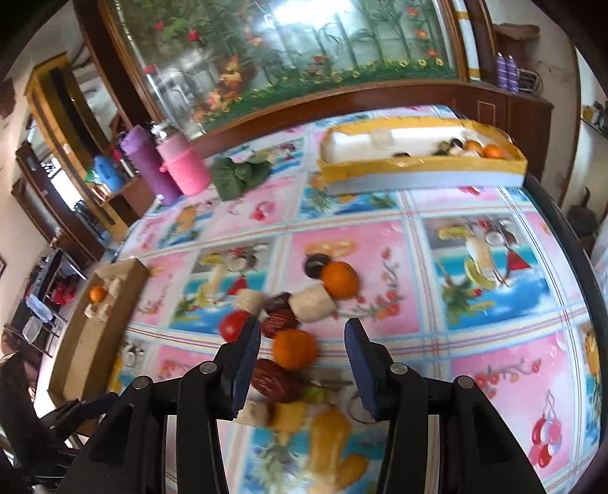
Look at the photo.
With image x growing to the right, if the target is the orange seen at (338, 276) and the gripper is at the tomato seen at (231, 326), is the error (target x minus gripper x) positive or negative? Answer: Positive.
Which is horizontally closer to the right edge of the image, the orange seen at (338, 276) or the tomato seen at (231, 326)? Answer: The orange.
